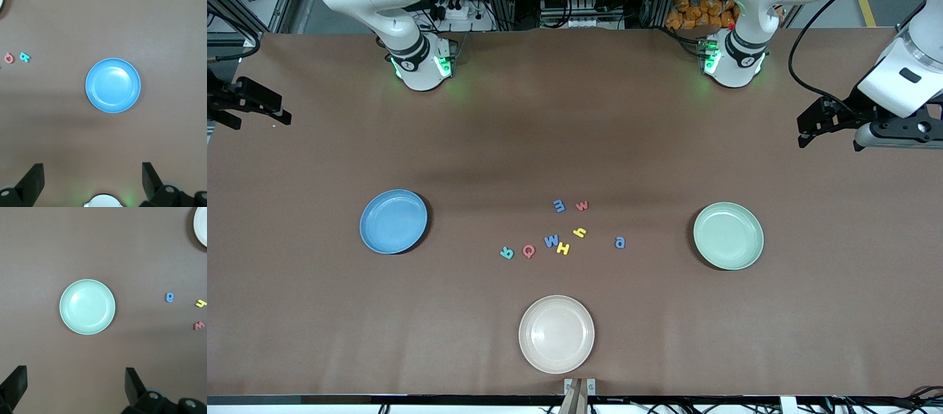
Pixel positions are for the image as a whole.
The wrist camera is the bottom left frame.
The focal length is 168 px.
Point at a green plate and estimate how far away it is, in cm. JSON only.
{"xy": [87, 307], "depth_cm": 62.5}
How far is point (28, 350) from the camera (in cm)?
64.9
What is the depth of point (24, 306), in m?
0.635
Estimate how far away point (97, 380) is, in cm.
65.2
